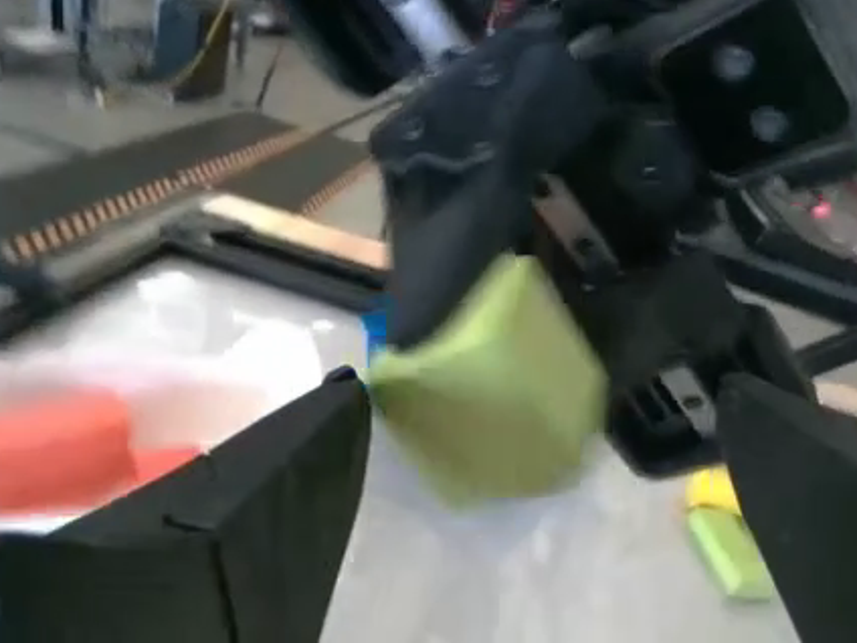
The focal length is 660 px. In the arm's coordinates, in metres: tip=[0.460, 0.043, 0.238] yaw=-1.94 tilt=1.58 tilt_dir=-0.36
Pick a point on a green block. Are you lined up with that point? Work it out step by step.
Green block: at (484, 385)
Spot straight below the gripper: (546, 409)
Gap right in the image ≈ -0.011 m
Gap up in the image ≈ -0.001 m
Image right, in the arm's axes = (cos(yaw), sin(yaw)) = (cos(-1.94), sin(-1.94)) = (-0.361, -0.933)
Image up, in the arm's axes = (-sin(yaw), cos(yaw)) = (0.933, -0.361)
Move = gap right × image right + gap up × image up = -0.011 × (-0.361, -0.933) + (-0.001) × (0.933, -0.361) = (0.003, 0.011) m
New position = tip + move = (0.460, 0.043) + (0.003, 0.011) = (0.463, 0.054) m
Distance to move = √(0.003² + 0.011²) = 0.011 m
Lined up (within 0.02 m)? 0.011 < 0.02, so yes
